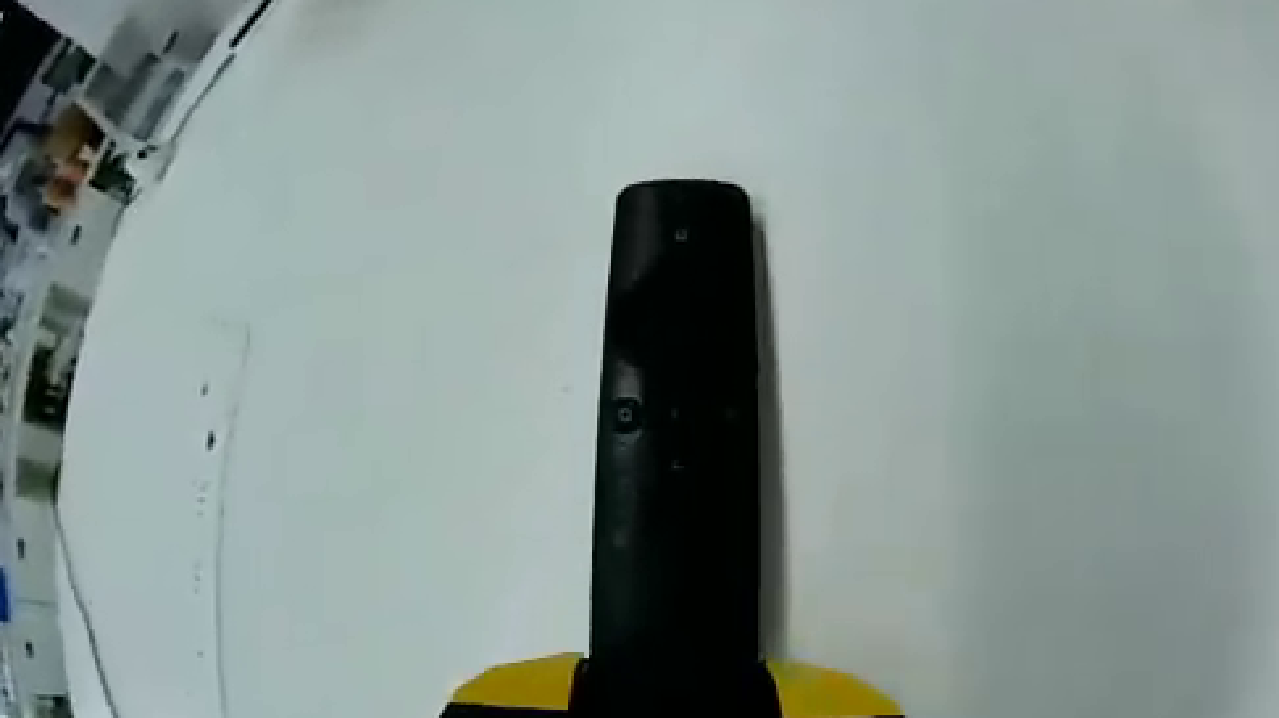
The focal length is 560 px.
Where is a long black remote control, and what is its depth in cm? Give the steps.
Position in the image: (677, 469)
Edges: (596, 481), (759, 481)
Apparent span = 759 - 596 = 163 px
True span ~ 3.6 cm
Distance = focal length * true span / apparent span = 560 * 3.6 / 163 = 12.4 cm
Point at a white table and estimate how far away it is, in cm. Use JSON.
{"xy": [1048, 232], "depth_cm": 12.9}
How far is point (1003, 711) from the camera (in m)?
0.104
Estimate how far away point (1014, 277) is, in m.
0.129
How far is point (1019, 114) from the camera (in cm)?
13.9
